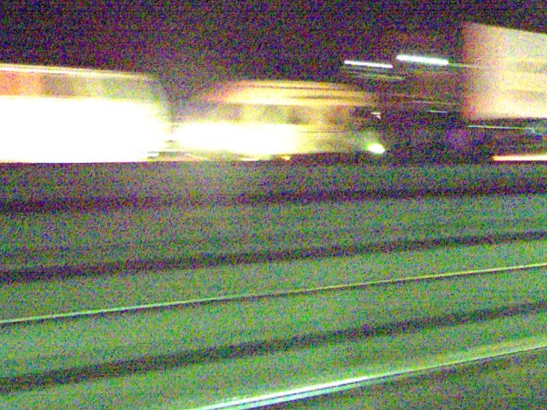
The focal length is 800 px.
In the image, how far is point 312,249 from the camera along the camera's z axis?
303 cm

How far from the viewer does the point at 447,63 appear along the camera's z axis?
20.2 metres

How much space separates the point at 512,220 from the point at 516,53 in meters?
18.9

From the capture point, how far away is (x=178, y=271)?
2.66 m

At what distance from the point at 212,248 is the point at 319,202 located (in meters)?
0.58

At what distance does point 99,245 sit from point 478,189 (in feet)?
6.64

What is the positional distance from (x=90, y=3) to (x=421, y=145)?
65.5m

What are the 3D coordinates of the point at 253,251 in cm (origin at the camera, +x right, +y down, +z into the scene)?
(-8, 16, 291)

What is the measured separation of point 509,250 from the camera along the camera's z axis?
3.61 meters

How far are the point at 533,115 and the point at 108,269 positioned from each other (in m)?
20.9

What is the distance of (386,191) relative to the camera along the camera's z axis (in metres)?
3.47

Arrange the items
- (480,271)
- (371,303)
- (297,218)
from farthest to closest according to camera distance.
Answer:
1. (480,271)
2. (371,303)
3. (297,218)

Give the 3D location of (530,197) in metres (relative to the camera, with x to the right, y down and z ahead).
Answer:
(1.18, -0.04, 3.85)

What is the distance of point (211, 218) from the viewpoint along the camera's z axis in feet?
8.88

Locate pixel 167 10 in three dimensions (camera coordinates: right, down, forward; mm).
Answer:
(-10317, -18167, 76137)

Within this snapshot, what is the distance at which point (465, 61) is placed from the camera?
2047 centimetres

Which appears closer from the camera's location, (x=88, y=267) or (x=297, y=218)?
(x=88, y=267)

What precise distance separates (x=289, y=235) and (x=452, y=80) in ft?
57.8

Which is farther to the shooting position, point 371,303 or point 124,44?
point 124,44

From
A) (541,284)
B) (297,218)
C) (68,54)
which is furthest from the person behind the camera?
(68,54)

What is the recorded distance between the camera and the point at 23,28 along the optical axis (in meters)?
72.6

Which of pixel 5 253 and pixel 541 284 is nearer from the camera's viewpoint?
pixel 5 253

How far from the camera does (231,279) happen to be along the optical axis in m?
2.78
